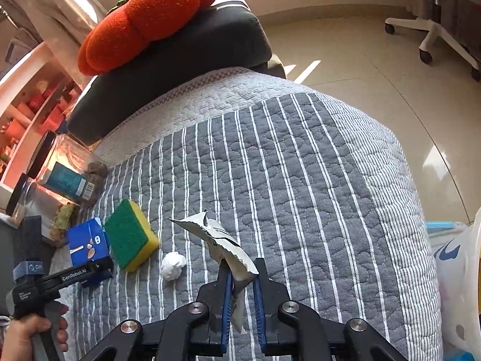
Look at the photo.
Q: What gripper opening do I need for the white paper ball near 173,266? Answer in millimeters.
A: 25
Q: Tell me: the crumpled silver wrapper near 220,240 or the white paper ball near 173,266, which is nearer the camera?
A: crumpled silver wrapper
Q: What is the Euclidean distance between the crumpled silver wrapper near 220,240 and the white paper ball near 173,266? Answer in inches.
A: 5.2
